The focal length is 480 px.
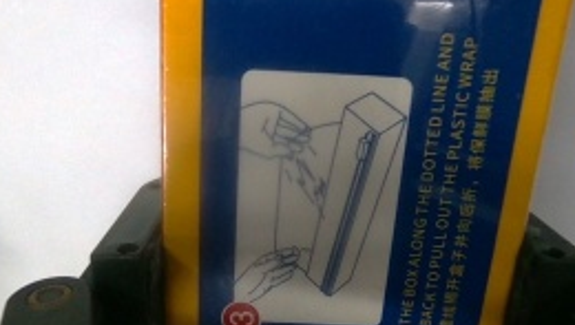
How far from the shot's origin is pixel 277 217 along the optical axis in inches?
2.86

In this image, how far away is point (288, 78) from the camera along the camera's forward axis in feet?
0.223

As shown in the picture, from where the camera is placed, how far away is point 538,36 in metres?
0.067

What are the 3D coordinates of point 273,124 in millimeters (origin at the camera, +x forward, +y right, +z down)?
(69, -2, -5)

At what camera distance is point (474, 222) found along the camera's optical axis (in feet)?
0.244

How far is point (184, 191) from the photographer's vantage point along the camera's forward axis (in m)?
0.072

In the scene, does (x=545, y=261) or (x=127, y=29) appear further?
(x=127, y=29)

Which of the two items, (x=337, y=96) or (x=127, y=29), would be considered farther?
(x=127, y=29)

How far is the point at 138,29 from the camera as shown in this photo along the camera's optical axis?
0.553 ft

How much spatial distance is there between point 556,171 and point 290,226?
0.094 m

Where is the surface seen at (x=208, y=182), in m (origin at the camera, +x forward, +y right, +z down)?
(0.071, -0.012, 0.003)

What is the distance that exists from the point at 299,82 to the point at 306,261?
2.7 cm

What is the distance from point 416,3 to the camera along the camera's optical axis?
0.066 m

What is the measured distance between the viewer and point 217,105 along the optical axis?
6.9cm

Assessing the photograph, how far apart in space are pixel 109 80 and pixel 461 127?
0.141 m

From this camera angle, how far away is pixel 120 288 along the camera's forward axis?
6.8cm

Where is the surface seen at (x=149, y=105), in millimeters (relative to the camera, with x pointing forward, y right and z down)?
(171, -50, -20)

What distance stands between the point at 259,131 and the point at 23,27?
0.160m

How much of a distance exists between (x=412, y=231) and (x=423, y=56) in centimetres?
2.6
